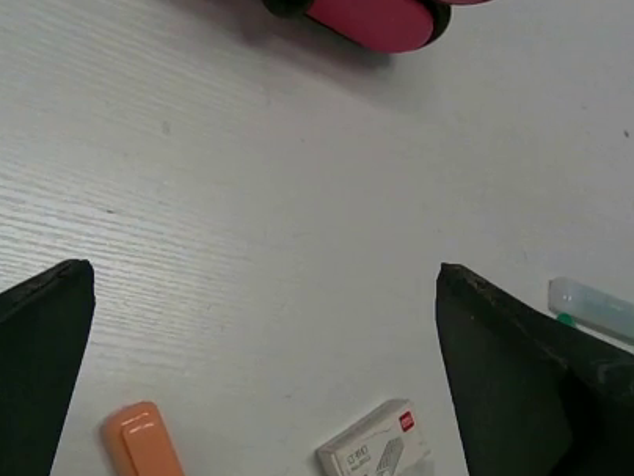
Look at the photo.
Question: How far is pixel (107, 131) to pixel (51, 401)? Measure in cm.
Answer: approx. 18.5 centimeters

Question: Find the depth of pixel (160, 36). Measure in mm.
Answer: approx. 308 millimeters

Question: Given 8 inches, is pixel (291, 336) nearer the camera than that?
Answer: no

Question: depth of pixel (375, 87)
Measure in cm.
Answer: approx. 38.2 centimeters

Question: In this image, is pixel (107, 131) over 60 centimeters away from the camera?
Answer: no

